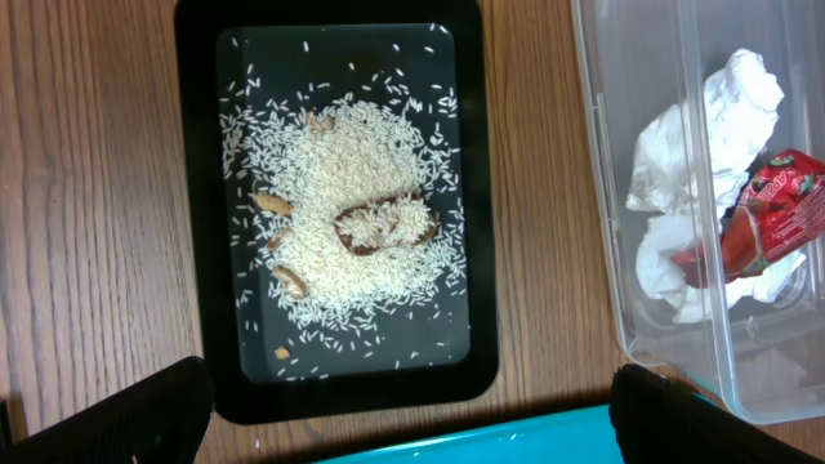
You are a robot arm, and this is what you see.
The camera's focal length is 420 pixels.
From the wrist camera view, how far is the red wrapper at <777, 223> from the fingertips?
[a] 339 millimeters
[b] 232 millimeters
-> a
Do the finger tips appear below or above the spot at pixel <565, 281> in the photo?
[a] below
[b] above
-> a
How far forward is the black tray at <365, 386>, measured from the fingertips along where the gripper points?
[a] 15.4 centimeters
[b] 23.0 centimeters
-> a
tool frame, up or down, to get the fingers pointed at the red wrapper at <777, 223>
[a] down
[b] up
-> a
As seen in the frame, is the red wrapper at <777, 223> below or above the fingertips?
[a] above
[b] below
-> a
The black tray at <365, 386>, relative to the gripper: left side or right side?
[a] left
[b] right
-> a
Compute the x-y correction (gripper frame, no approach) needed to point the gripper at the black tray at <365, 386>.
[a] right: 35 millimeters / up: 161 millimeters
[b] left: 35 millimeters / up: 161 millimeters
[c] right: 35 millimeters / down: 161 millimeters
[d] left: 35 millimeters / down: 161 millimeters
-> d
